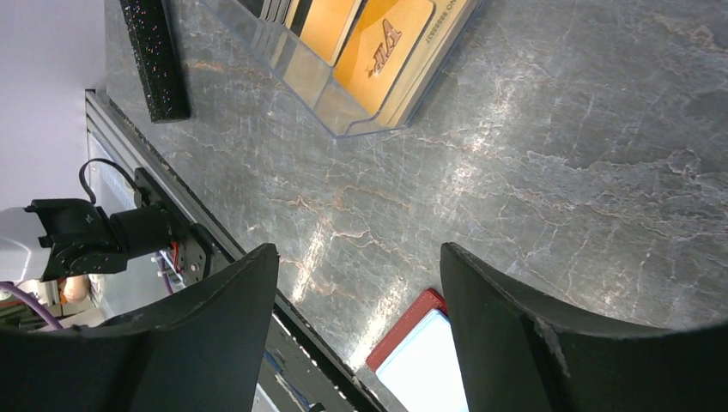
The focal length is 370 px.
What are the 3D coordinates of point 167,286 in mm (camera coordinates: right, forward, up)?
(-293, 556, -119)

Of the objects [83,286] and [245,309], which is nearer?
[245,309]

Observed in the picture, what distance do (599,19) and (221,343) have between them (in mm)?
202

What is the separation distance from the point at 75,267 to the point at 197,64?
0.252 meters

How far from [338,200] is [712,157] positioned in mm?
221

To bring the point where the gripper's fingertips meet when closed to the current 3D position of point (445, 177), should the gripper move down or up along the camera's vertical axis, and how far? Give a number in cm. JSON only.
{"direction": "up", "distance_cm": 3.6}

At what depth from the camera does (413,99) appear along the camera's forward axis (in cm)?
22.5

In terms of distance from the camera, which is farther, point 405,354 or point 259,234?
point 259,234

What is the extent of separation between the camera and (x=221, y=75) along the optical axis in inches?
14.35

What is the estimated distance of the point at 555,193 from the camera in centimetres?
19.7

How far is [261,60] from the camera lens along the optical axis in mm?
321

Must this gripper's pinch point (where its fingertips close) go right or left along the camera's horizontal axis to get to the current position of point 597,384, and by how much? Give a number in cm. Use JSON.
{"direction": "right", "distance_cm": 3.6}

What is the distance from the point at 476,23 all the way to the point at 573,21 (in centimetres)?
4.9

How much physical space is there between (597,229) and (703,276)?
0.045m

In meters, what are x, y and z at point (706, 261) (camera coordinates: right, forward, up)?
(0.153, 0.163, -0.024)

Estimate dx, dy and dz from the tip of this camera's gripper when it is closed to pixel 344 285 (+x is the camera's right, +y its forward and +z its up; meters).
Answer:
(-0.014, 0.169, -0.050)

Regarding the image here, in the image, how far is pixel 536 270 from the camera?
0.212 m

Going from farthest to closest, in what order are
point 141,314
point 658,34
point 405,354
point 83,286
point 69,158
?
point 83,286 > point 69,158 > point 405,354 > point 658,34 > point 141,314

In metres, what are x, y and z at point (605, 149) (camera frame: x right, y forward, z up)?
(0.118, 0.178, 0.028)

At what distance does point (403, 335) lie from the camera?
0.924 feet

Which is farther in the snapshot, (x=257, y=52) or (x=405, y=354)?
(x=257, y=52)

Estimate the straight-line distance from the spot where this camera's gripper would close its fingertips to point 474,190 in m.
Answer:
0.106

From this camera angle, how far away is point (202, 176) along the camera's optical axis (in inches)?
17.10

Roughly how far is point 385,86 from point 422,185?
0.069 m

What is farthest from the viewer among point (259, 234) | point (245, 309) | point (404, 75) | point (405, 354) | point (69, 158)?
point (69, 158)

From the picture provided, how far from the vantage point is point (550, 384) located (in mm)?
62

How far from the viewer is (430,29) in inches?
7.90
